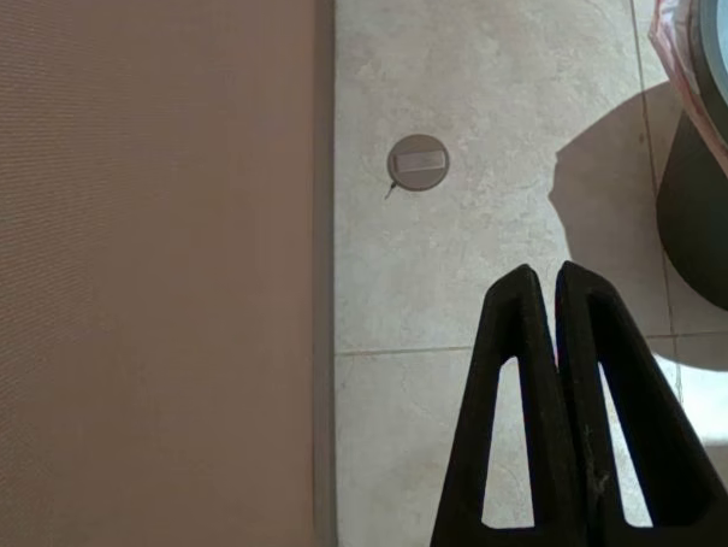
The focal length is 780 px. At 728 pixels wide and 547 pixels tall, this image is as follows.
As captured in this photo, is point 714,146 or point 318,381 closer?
point 714,146

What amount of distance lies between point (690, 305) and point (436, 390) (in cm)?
23.6

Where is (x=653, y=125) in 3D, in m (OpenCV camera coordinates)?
(0.277, -0.141, 0.726)

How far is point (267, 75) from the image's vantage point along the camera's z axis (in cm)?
60.4

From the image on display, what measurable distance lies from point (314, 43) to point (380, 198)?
15.1 cm

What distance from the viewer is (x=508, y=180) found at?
0.732 meters

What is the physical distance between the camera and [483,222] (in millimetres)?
722

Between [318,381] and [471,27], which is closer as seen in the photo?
[318,381]

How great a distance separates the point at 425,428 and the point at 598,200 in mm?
263

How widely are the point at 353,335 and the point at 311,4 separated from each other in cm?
30.3

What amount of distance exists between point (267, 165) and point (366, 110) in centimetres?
23.4

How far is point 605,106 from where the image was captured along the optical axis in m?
0.742

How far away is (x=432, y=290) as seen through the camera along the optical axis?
70.6cm

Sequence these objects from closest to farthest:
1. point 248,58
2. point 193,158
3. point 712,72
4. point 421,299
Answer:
point 712,72, point 193,158, point 248,58, point 421,299

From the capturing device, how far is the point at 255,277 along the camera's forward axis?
528 millimetres

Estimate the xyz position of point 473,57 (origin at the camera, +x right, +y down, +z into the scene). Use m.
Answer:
(0.111, -0.214, 0.788)

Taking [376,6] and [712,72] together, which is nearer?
[712,72]

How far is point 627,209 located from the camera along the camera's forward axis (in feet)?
2.297

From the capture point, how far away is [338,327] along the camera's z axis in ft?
2.319

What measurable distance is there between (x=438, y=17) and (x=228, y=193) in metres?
0.407

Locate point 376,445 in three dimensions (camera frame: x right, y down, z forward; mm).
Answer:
(12, 147, 665)

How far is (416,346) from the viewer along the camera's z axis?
2.264ft

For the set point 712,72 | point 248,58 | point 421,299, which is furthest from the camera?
point 421,299
